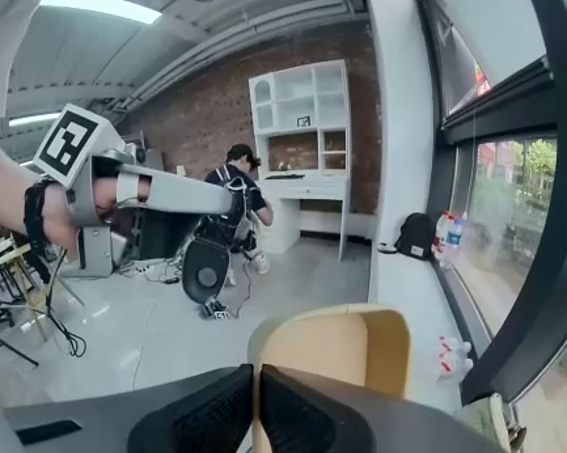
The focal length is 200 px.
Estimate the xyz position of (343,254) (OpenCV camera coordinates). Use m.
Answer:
(0.614, 0.272, 1.977)

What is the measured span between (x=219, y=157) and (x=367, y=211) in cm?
205.6

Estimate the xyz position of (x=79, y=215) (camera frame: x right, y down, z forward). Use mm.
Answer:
(-163, -18, 113)

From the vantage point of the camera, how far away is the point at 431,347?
0.454 meters

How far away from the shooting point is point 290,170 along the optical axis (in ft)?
7.791

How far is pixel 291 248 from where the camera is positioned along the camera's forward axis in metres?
2.185

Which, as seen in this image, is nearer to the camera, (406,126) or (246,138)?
(406,126)

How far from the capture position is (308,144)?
222.8 centimetres

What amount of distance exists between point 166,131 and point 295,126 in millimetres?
2265

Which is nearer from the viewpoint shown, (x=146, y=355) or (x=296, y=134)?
(x=146, y=355)

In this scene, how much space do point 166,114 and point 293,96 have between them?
219.4 centimetres

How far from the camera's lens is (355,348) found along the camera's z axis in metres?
0.133

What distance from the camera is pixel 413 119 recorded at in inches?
37.18

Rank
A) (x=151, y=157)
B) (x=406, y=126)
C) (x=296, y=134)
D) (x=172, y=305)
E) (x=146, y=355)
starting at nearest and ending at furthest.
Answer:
1. (x=146, y=355)
2. (x=406, y=126)
3. (x=172, y=305)
4. (x=296, y=134)
5. (x=151, y=157)

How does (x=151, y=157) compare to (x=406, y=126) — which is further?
(x=151, y=157)

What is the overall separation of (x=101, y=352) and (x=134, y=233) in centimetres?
130.3

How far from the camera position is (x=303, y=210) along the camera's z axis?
2.454 m

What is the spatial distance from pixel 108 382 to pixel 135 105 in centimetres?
411.8

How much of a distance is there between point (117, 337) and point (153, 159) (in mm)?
3031

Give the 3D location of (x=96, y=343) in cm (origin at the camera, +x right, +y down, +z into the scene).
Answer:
(-120.4, 70.7, 78.3)

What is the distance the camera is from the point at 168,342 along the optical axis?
0.886 meters

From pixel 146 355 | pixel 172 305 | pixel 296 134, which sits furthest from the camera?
pixel 296 134

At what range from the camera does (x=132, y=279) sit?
1569 mm
